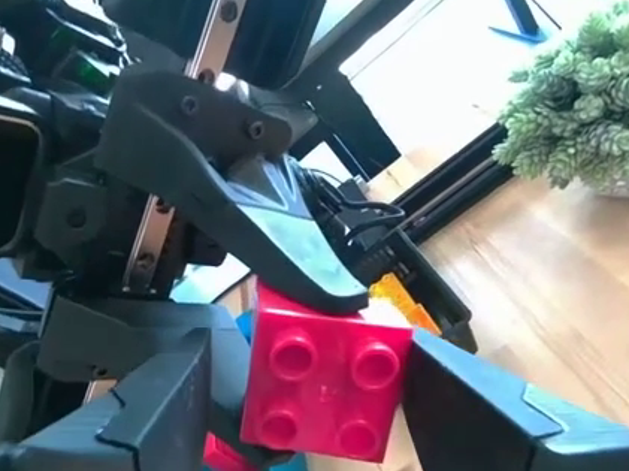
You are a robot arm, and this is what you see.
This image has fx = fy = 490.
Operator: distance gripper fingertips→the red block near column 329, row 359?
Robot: 1.2 centimetres
